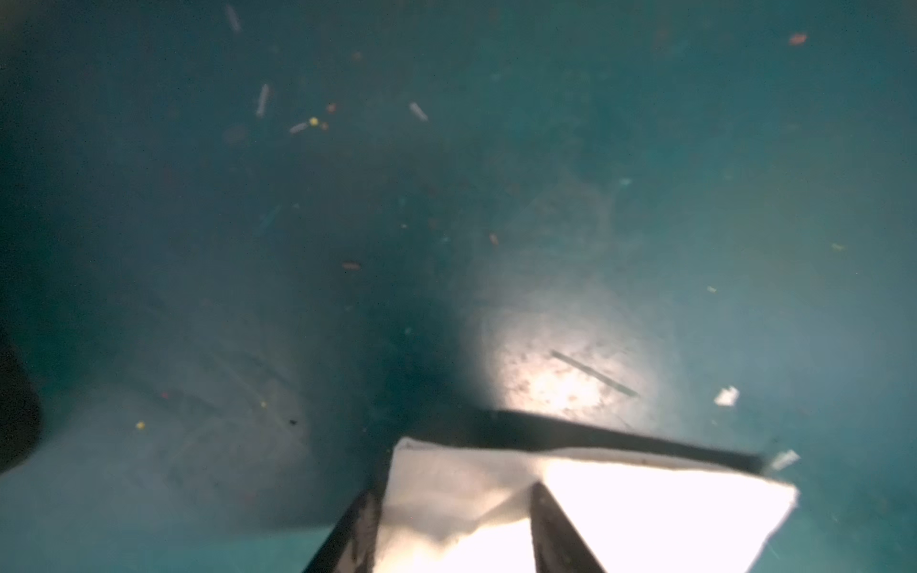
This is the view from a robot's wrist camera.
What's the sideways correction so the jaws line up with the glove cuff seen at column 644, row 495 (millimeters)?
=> right: 57 mm
